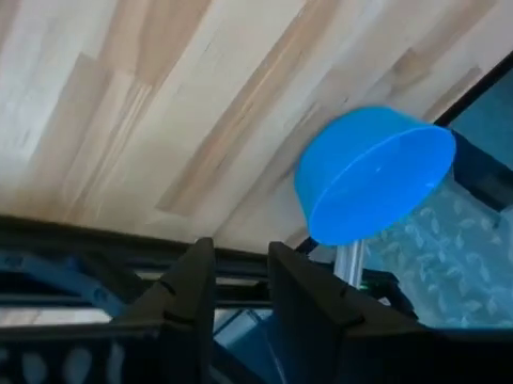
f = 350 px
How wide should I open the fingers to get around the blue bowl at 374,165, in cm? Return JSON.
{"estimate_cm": 10}

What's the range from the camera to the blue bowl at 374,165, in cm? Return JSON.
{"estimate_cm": 28}

